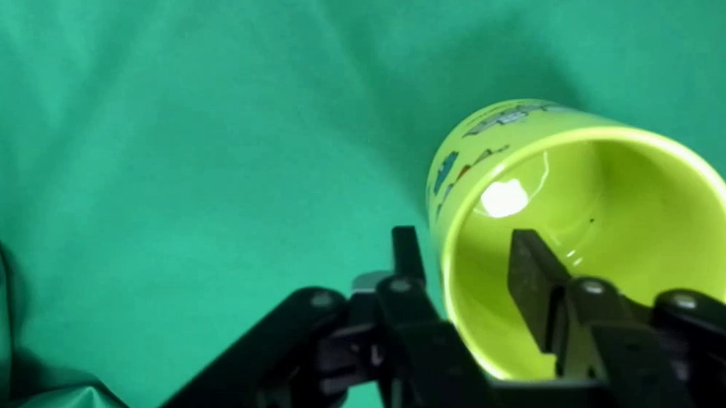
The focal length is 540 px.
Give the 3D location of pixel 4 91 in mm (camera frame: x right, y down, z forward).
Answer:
(-163, -51, 246)

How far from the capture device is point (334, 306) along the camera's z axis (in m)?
0.117

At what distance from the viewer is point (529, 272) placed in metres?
0.150

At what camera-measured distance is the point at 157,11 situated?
23.3 cm

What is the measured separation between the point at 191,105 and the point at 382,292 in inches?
6.21

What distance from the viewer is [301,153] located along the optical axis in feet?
0.808

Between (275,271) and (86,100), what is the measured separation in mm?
116

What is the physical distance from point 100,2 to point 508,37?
0.577ft

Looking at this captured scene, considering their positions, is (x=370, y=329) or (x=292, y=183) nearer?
(x=370, y=329)

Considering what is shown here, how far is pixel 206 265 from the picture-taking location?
0.265 m

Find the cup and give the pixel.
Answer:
(661, 191)

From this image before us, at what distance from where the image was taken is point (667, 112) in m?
0.231

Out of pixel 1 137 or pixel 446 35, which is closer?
pixel 446 35

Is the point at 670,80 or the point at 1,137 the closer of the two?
the point at 670,80

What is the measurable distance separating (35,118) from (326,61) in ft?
0.450

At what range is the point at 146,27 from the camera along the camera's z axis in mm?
235

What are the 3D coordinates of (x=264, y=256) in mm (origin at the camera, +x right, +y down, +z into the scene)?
(-48, 25, 262)

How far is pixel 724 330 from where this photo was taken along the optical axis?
0.108 meters
